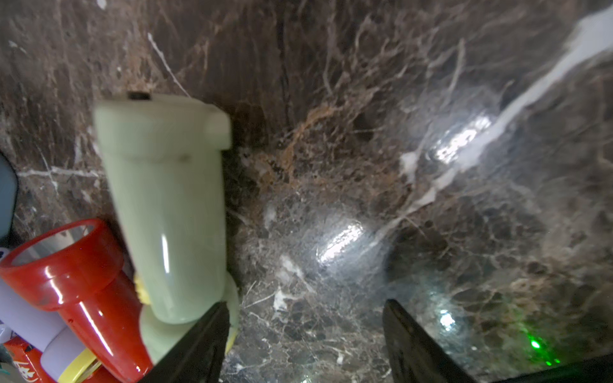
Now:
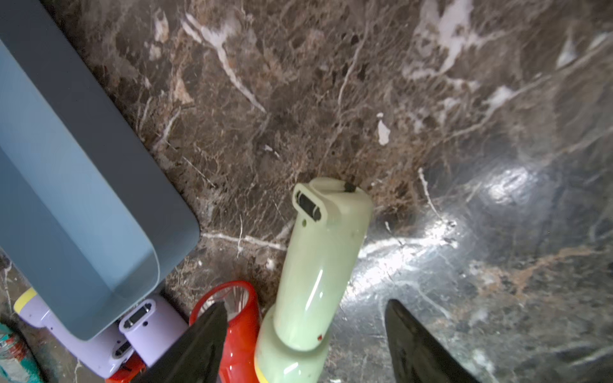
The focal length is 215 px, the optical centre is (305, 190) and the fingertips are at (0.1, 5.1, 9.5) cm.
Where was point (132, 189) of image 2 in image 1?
out of view
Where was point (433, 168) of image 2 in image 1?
[159, 29]
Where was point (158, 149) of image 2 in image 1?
out of view
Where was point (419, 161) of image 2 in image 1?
[144, 24]
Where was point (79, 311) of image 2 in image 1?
out of view
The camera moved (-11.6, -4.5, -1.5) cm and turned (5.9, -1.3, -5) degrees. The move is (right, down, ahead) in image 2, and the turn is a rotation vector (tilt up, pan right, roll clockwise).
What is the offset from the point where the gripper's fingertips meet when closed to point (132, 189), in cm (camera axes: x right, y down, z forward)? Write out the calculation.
Match in image 1: out of view, so can't triangulate
Estimated depth ≈ 13.3 cm
Right of the camera = (x - centre x) × depth / focal length = (132 - 305) × 13.3 / 215 = -10.7 cm
Down from the camera = (y - centre y) × depth / focal length = (189 - 190) × 13.3 / 215 = -0.1 cm
Offset = (right, down, depth) - fingertips = (-10.7, -0.1, 13.3) - (0.1, 5.1, 9.5) = (-10.8, -5.2, 3.8) cm
Between the fingers? no
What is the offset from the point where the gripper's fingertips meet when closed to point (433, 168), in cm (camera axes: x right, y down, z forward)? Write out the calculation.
Match in image 1: (159, 29)
Lens distortion: small
Corrected for the turn = (159, 29) rotated by (-5.9, 1.3, 5) degrees = (188, 52)
Parallax in x = 188 - 433 = -245 px
Pixels from centre = 188 - 305 = -117 px
Depth = (focal length × move right - pixels from centre × move ahead) / parallax = (215 × (-11.6) - (-117) × (-1.5)) / (-245) = (-2494 - 175.5) / (-245) = -2669.5 / (-245) = 10.9 cm
Right of the camera = (x - centre x) × depth / focal length = (433 - 305) × 10.9 / 215 = 6.5 cm
Down from the camera = (y - centre y) × depth / focal length = (168 - 190) × 10.9 / 215 = -1.1 cm
Offset = (right, down, depth) - fingertips = (6.5, -1.1, 10.9) - (0.1, 5.1, 9.5) = (6.4, -6.2, 1.4) cm
Between the fingers? no
